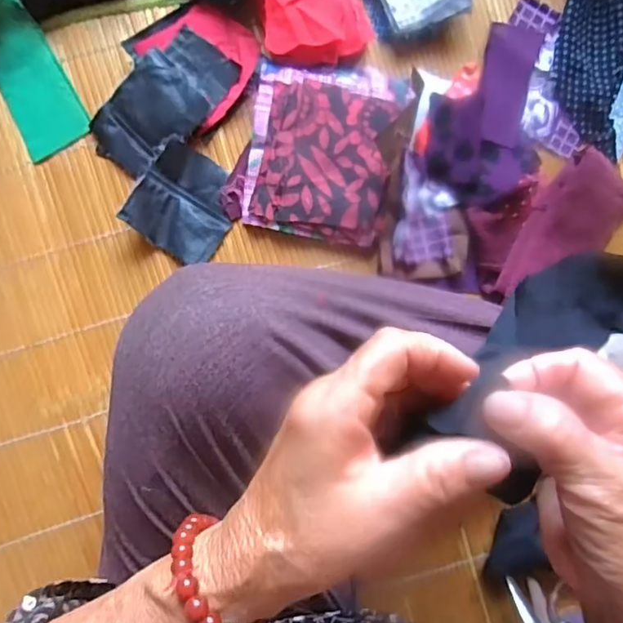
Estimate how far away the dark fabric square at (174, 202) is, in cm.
39.9
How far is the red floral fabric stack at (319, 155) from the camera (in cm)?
40.4
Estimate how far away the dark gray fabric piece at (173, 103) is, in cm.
39.3
